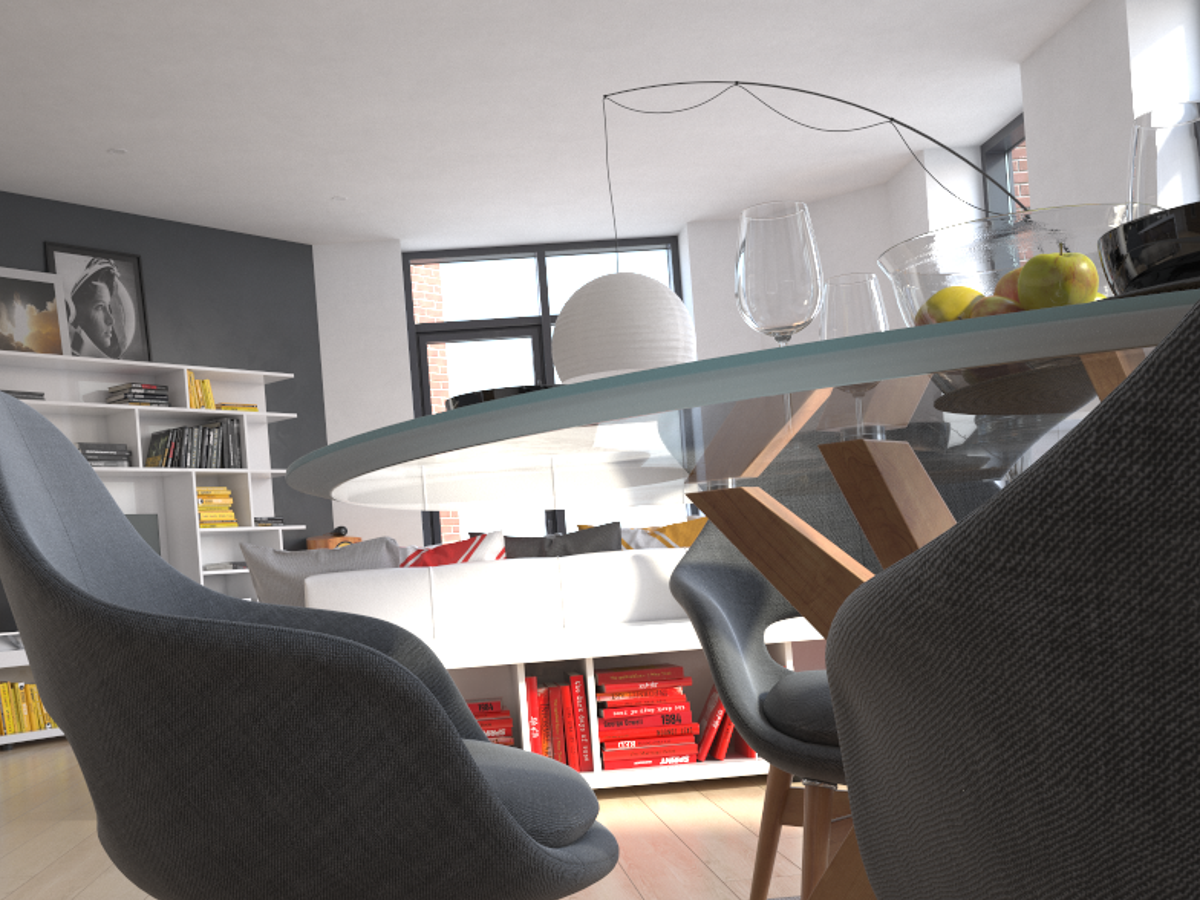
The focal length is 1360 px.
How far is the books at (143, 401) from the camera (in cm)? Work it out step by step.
Edge pixels: (106, 401), (169, 401)
True span ≈ 36.2 cm
Apparent span = 169 − 106 = 63 px
Distance from the camera = focal length × true span / apparent span = 1360 × 36.2 / 63 = 781.5 cm
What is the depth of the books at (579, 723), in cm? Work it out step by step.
Edge pixels: (575, 674), (583, 771)
True span ≈ 29.5 cm
Apparent span = √((583 − 575)² + (771 − 674)²) = 97 px
Distance from the camera = focal length × true span / apparent span = 1360 × 29.5 / 97 = 413.6 cm
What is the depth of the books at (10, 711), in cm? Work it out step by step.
Edge pixels: (6, 682), (14, 733)
True span ≈ 26.6 cm
Apparent span = √((14 − 6)² + (733 − 682)²) = 52 px
Distance from the camera = focal length × true span / apparent span = 1360 × 26.6 / 52 = 695.7 cm
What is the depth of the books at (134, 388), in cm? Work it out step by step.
Edge pixels: (107, 387), (168, 388)
True span ≈ 34.8 cm
Apparent span = √((168 − 107)² + (388 − 387)²) = 61 px
Distance from the camera = focal length × true span / apparent span = 1360 × 34.8 / 61 = 775.9 cm
